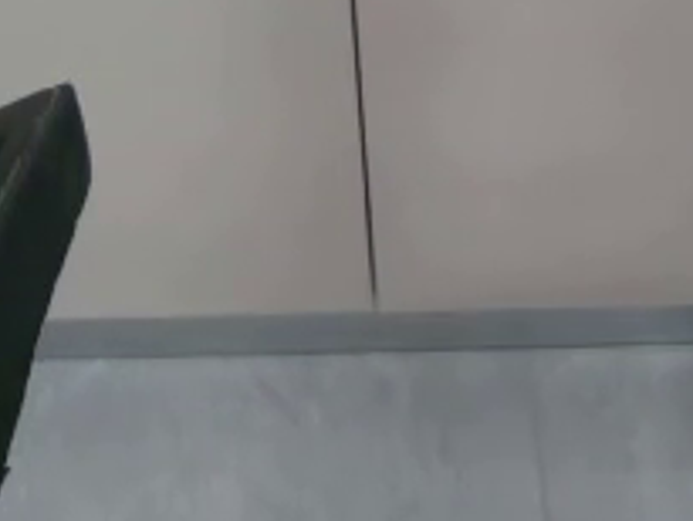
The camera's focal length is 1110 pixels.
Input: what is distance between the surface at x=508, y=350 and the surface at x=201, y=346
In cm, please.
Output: Estimated: 26.5cm.
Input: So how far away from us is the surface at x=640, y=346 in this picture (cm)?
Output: Depth: 94.3cm.
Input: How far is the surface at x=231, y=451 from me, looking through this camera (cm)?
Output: The depth is 91.9cm.
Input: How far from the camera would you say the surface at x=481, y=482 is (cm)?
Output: I'd estimate 88.8cm.
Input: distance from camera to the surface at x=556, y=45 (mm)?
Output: About 667mm from the camera.
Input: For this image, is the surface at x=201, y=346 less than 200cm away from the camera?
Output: Yes
